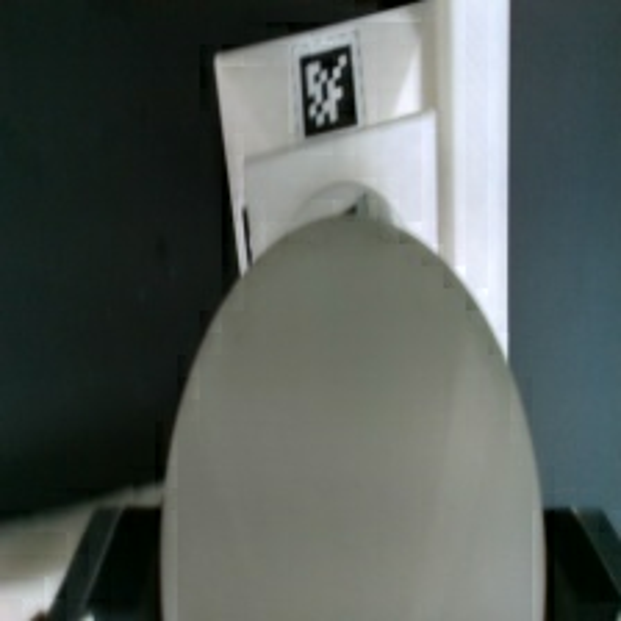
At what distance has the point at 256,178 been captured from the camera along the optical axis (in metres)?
0.13

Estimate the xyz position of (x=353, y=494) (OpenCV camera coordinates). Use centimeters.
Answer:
(0.6, 1.6, 6.6)

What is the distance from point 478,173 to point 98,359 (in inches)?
6.66

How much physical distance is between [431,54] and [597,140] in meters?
0.08

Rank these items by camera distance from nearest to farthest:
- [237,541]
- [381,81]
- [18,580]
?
[237,541] → [381,81] → [18,580]

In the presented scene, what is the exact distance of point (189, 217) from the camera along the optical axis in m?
0.19

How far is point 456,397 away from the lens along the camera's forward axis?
0.07m

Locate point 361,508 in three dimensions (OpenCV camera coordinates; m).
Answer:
(0.007, 0.017, 0.066)

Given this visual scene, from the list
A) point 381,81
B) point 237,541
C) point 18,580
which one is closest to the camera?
point 237,541

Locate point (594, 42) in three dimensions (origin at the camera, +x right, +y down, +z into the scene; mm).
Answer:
(117, -62, 183)

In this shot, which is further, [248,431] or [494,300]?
[494,300]

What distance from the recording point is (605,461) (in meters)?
0.22

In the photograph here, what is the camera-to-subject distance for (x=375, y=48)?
6.59 inches

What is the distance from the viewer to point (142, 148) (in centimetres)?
18.5

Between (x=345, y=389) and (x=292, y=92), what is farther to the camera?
(x=292, y=92)

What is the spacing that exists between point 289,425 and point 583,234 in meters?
0.18

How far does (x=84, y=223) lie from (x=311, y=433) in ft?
0.53

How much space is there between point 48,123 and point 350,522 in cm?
17.4

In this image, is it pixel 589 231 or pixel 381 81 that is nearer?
pixel 381 81

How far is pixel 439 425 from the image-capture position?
67mm

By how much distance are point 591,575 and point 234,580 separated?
0.192 feet

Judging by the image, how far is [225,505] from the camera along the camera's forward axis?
0.07 meters

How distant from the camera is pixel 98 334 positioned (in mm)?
200
